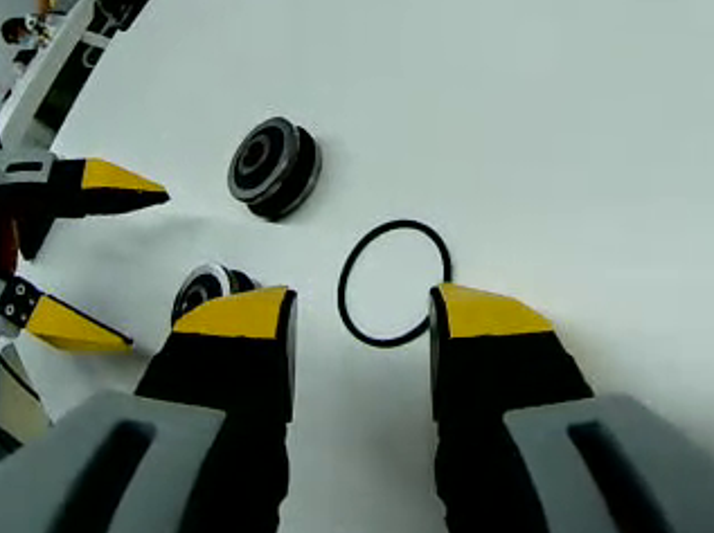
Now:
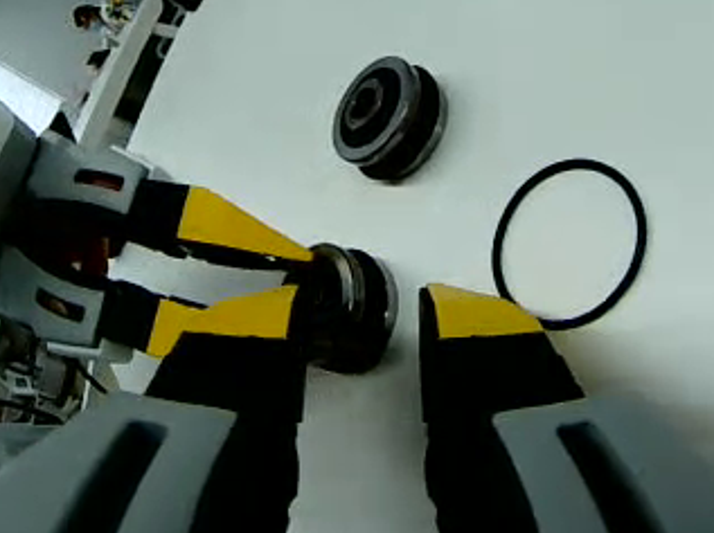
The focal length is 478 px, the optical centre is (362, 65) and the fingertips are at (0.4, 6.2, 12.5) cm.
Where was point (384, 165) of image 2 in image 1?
[265, 206]
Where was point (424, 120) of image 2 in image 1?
[299, 174]
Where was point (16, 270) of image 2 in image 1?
out of view
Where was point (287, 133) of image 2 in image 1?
[192, 163]
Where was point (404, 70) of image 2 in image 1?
[288, 131]
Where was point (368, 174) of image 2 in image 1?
[253, 211]
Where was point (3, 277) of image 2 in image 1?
out of view
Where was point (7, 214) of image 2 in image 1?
out of view
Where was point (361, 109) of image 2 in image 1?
[251, 158]
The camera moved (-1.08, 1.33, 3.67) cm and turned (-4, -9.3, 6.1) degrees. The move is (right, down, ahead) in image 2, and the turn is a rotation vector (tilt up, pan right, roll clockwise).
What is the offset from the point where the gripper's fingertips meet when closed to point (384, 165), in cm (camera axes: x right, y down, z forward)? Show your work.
In image 1: (265, 206)
Lens distortion: too large to triangulate
Depth by eye ≈ 15.8 cm
Right of the camera = (x - centre x) · depth / focal length = (384 - 362) · 15.8 / 478 = 0.7 cm
Down from the camera = (y - centre y) · depth / focal length = (165 - 65) · 15.8 / 478 = 3.3 cm
Offset = (right, down, depth) - fingertips = (0.7, 3.3, 15.8) - (0.4, 6.2, 12.5) = (0.3, -2.9, 3.3) cm
If I closed now, would that point be between the fingertips? no
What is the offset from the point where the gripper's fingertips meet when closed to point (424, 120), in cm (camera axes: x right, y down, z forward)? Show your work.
In image 1: (299, 174)
Lens distortion: small
With the camera's turn undone = (299, 174) rotated by (4, 9.3, -6.1) degrees = (387, 141)
Parallax in x = 387 - 424 = -37 px
Pixels from centre = 387 - 362 = 25 px
Depth = (focal length · move right - pixels from centre · move ahead) / parallax = (478 · (-1.08) - 25 · 3.67) / (-37) = (-516.24 - 91.75) / (-37) = -607.99 / (-37) = 16.4 cm
Right of the camera = (x - centre x) · depth / focal length = (424 - 362) · 16.4 / 478 = 2.1 cm
Down from the camera = (y - centre y) · depth / focal length = (120 - 65) · 16.4 / 478 = 1.9 cm
Offset = (right, down, depth) - fingertips = (2.1, 1.9, 16.4) - (0.4, 6.2, 12.5) = (1.7, -4.3, 3.9) cm
If I closed now, would that point be between the fingertips? no
